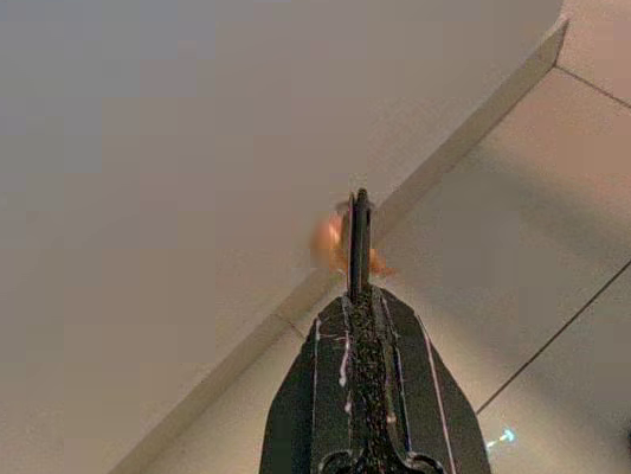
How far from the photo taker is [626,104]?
787mm

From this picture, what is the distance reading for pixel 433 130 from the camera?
70.0 cm

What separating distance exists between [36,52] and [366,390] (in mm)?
249

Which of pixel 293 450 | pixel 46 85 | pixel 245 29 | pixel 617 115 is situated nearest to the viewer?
pixel 293 450

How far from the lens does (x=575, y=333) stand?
69.9 centimetres

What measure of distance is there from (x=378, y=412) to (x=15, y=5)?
0.245m

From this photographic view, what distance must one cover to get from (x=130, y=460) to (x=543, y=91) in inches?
33.85

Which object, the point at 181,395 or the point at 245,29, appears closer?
the point at 245,29

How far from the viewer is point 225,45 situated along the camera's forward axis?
32.0 cm

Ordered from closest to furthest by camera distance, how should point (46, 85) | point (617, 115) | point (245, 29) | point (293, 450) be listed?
point (293, 450), point (46, 85), point (245, 29), point (617, 115)

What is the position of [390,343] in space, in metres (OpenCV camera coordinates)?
(0.013, 0.018, 0.084)

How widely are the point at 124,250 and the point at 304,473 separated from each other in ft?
1.126

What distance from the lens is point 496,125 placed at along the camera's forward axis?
824 millimetres

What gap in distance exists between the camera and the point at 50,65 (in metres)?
0.245

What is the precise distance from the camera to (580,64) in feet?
2.660

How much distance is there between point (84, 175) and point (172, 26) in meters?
0.110

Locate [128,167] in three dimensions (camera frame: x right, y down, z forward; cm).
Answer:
(-13.0, -4.8, 32.8)

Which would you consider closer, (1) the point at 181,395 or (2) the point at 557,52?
(1) the point at 181,395

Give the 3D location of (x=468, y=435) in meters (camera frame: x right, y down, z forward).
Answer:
(0.023, 0.030, 0.075)

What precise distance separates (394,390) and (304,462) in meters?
0.018

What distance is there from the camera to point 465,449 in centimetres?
7.2

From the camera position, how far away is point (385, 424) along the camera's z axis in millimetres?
72

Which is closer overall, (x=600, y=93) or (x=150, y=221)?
(x=150, y=221)
